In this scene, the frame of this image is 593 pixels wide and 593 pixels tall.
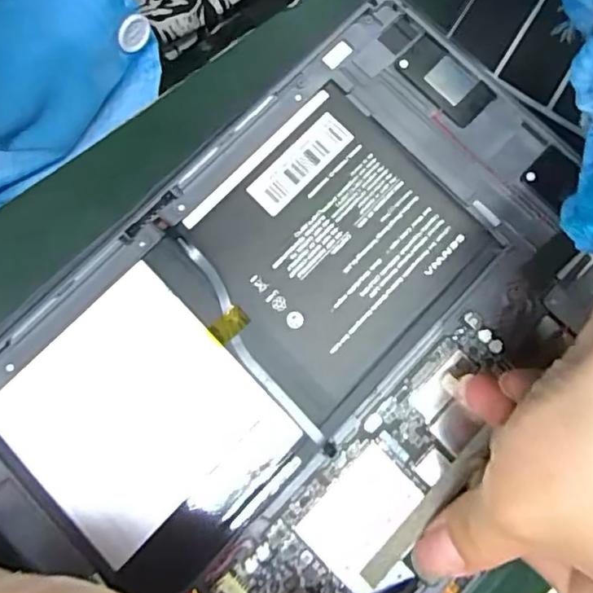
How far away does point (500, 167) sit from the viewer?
0.223 m

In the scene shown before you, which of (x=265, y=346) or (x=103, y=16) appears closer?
(x=265, y=346)

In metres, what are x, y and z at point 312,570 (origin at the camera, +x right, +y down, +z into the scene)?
(0.005, 0.087, 0.212)

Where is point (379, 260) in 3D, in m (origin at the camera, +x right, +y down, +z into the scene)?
(0.031, -0.014, 0.217)

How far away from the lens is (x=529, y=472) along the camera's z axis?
0.153m

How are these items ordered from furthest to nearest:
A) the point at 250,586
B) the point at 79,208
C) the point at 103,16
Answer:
the point at 103,16 > the point at 79,208 > the point at 250,586

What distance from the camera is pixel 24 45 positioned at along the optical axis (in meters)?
0.247

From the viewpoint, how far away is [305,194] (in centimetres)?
21.7

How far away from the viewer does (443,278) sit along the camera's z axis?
0.218m

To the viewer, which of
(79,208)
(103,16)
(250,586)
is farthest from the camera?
(103,16)

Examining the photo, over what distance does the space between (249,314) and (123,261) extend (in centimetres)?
4.9

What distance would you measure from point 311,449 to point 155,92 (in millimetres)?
216

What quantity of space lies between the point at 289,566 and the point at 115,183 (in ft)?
0.517

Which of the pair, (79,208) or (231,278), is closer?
(231,278)

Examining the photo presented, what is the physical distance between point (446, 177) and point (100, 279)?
133mm

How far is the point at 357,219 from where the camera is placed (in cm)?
21.8

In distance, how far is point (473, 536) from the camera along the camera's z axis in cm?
18.7

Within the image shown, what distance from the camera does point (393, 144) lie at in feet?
0.723

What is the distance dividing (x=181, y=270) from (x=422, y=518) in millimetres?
117

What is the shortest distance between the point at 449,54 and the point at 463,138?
33mm

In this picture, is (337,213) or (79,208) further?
(79,208)

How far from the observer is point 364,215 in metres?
0.218

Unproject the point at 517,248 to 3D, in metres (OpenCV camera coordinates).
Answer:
(0.081, -0.019, 0.219)
